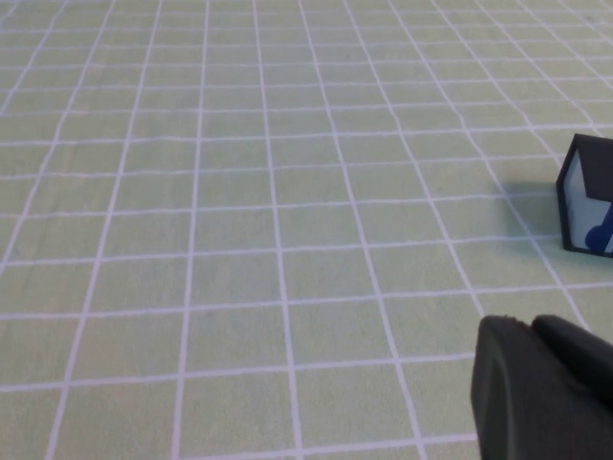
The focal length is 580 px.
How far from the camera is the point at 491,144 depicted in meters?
0.41

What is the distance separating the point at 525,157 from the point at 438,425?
223 mm

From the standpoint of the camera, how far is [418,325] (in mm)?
281

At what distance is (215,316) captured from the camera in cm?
28.4

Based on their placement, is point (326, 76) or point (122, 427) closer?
point (122, 427)

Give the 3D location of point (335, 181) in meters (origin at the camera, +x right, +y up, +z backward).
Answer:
(0.021, 0.036, -0.372)

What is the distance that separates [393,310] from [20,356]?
0.574ft

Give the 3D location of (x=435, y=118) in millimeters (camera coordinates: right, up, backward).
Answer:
(99, 89, -434)

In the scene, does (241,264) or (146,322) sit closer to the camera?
(146,322)

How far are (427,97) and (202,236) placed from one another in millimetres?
231

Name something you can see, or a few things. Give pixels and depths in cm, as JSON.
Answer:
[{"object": "case", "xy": [586, 205], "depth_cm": 31.6}]

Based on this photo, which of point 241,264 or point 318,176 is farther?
point 318,176

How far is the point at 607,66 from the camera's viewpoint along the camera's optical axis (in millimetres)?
504

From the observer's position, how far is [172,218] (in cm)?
34.1

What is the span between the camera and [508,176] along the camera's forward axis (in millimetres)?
377

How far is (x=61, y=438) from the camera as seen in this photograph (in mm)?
234

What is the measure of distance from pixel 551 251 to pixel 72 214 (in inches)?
10.83

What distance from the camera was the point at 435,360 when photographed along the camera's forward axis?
26.5 cm
